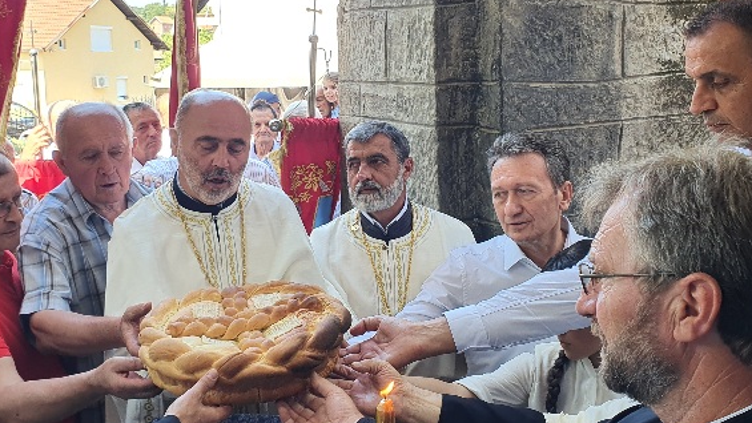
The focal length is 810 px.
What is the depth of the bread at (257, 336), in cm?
134.0
